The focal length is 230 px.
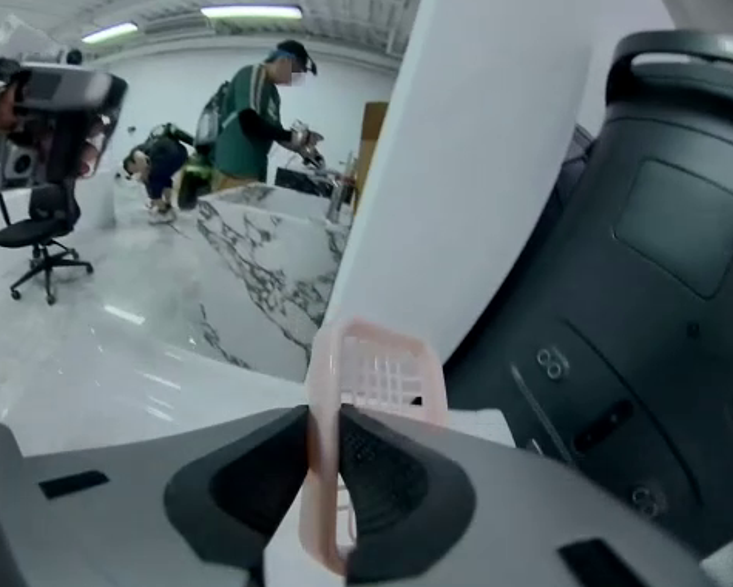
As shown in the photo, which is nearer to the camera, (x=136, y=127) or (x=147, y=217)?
(x=147, y=217)

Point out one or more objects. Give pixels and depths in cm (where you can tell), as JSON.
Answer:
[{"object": "dark bin", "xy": [701, 278]}, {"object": "tall white panel", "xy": [499, 93]}, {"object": "soap dish", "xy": [378, 366]}, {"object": "marble sink", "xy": [273, 263], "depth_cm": 63.9}]

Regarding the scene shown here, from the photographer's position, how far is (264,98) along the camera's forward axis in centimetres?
96.4

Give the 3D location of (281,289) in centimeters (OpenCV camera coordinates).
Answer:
(-26.1, -1.2, 68.7)

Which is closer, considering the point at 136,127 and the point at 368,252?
the point at 368,252

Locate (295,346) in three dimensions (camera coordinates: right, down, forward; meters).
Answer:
(-0.257, 0.197, 0.814)

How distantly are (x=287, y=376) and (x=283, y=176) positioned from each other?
3.727 ft

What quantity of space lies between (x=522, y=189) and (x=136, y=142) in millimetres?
5581

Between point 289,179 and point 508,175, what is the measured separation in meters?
1.311

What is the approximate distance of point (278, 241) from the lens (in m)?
0.603

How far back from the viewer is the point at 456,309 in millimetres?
383

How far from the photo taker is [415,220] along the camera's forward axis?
0.998 feet

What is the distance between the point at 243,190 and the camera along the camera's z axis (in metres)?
0.747

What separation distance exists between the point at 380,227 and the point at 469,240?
12.9cm

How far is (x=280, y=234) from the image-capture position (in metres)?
0.592

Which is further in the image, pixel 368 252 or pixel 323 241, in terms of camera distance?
pixel 323 241

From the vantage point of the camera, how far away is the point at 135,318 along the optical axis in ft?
3.162

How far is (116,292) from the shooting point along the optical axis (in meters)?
1.022
